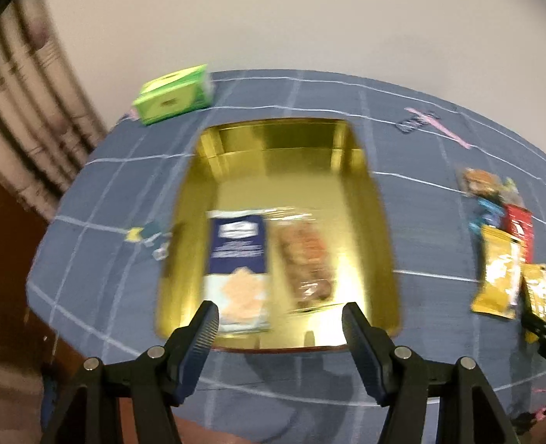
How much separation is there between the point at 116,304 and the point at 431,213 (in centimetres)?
36.7

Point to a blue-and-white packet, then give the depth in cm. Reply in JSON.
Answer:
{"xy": [239, 259], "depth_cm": 20.4}

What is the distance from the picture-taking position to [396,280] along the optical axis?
0.15m

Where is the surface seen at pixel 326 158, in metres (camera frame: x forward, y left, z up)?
(0.285, -0.066, 0.080)

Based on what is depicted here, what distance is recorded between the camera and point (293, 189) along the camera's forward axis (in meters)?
0.26

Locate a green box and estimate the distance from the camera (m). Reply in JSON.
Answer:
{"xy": [173, 94], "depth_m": 0.342}

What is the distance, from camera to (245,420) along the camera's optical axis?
5.65 inches

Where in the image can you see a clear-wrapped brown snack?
[306,259]

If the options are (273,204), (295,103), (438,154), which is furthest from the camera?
(295,103)

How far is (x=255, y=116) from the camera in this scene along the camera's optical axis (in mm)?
347

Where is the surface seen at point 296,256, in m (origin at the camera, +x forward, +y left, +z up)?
(0.195, -0.020, -0.029)

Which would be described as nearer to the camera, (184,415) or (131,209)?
(184,415)

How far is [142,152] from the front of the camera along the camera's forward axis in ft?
1.10

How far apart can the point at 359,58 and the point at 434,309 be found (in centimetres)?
47.7

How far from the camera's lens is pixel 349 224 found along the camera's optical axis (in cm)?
23.4

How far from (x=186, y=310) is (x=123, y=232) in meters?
0.14

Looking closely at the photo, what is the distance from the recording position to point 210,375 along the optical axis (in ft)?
0.55

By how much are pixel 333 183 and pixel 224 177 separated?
12.9 centimetres

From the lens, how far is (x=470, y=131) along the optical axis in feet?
1.06

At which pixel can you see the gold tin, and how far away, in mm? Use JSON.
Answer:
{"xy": [380, 220], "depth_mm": 182}

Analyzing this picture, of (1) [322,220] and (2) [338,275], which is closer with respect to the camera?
(2) [338,275]
